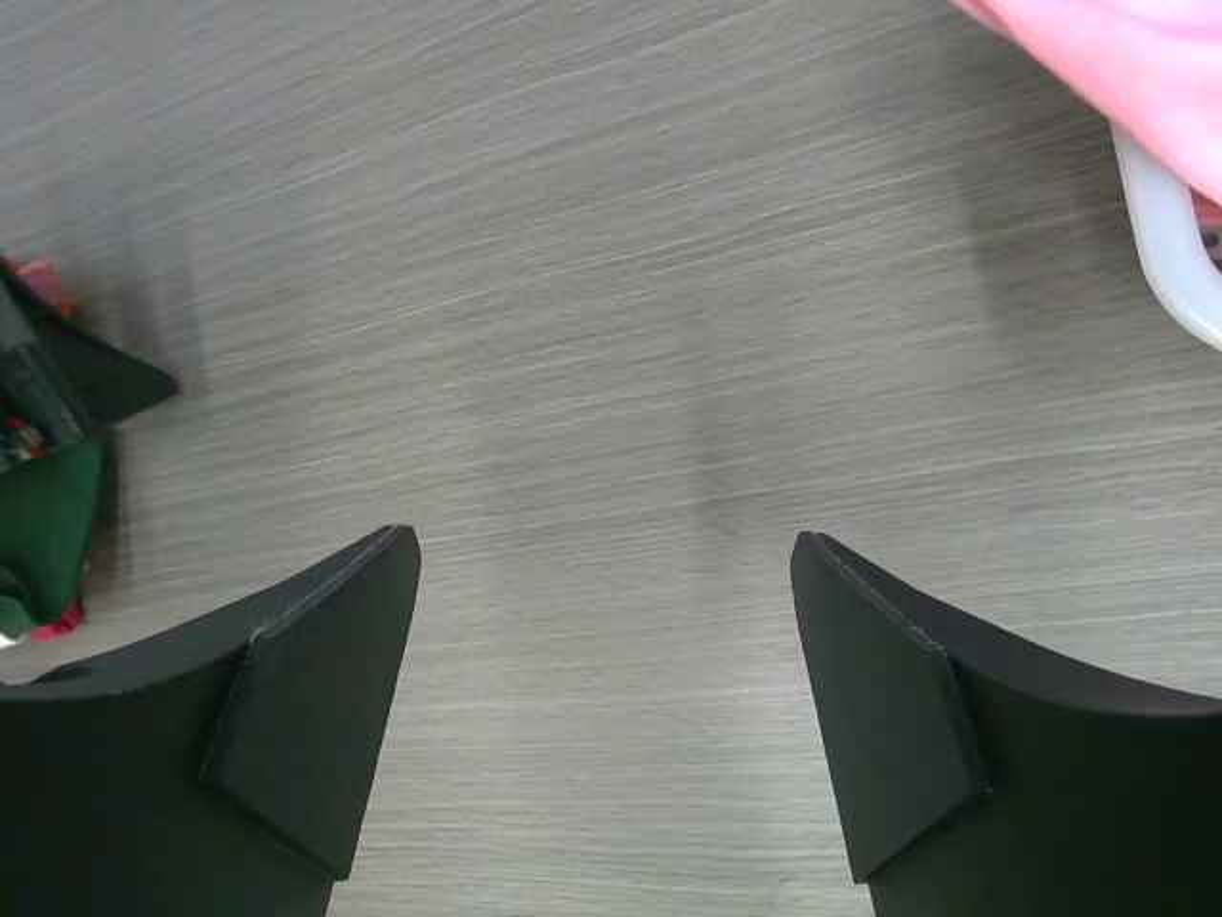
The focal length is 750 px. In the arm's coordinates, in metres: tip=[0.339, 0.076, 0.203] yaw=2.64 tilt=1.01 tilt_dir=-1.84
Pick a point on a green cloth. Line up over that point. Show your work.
Green cloth: pixel (52, 491)
Where the gripper would land: (760, 537)
Offset right in the image ≈ -0.389 m
Offset up in the image ≈ 0.023 m
Image right, in the arm's axes = (cos(yaw), sin(yaw)) = (cos(2.64), sin(2.64)) = (-0.877, 0.481)
Image up, in the arm's axes = (-sin(yaw), cos(yaw)) = (-0.481, -0.877)
Move = offset right · image right + offset up · image up = -0.389 · (-0.877, 0.481) + 0.023 · (-0.481, -0.877) = (0.330, -0.207) m
New position = tip + move = (0.339, 0.076) + (0.330, -0.207) = (0.669, -0.131) m
Length of the move = √(0.330² + (-0.207)²) = 0.390 m
Lined up before the move (within 0.02 m)? 0.390 ≥ 0.02, so no
